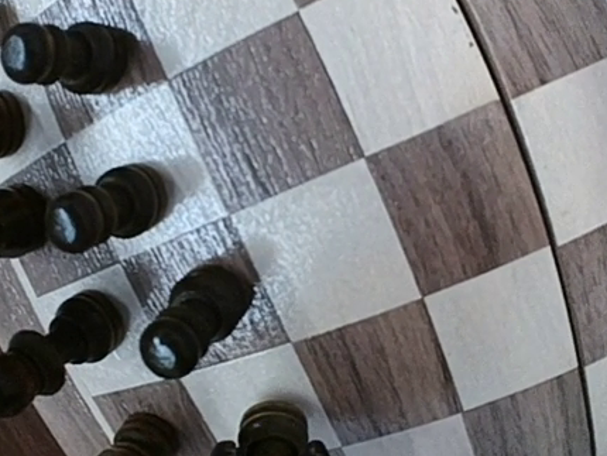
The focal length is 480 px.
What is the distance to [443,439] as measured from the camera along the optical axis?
0.102 metres

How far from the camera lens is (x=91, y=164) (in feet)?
0.322

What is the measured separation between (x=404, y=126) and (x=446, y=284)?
32mm

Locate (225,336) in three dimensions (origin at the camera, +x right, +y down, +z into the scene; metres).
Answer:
(-0.016, 0.022, 0.095)

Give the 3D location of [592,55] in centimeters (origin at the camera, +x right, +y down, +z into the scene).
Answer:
(5.7, -3.2, 7.8)

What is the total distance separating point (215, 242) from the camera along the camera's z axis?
9.8 cm

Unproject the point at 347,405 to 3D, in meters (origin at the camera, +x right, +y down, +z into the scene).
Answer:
(0.010, 0.040, 0.103)

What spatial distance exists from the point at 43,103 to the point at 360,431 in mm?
106

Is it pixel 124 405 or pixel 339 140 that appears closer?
pixel 339 140

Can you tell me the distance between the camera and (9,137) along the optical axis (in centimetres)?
9.5

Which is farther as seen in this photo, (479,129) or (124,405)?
(124,405)

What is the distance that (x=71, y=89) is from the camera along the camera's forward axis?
8.4 centimetres

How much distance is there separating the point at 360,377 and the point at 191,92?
0.070m

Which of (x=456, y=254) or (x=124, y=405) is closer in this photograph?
(x=456, y=254)

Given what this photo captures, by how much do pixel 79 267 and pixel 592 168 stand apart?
4.51 inches

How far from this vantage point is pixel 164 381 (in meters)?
0.110

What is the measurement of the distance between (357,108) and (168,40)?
0.040 meters

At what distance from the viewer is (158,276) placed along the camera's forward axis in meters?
0.102

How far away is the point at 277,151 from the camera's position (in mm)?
92

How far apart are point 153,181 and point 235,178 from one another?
18 millimetres

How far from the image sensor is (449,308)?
9.4cm
